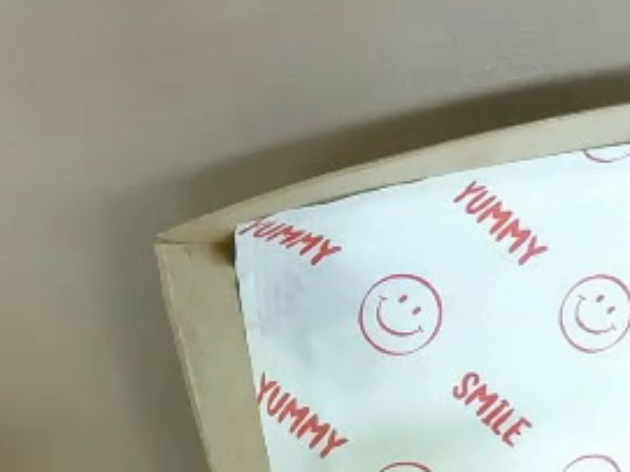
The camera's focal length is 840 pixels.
i need the depth for the surface at (489, 138)
Round it. Roughly 0.16 metres from the viewpoint.
i need the depth for the surface at (433, 377)
Round it. Roughly 0.19 metres from the viewpoint.
i need the depth for the surface at (284, 401)
Round it. Roughly 0.19 metres from the viewpoint.
i need the depth for the surface at (410, 298)
Round it. Roughly 0.18 metres from the viewpoint.
i need the depth for the surface at (463, 152)
Round it. Roughly 0.16 metres from the viewpoint.
i need the depth for the surface at (412, 210)
Round it. Roughly 0.18 metres from the viewpoint.
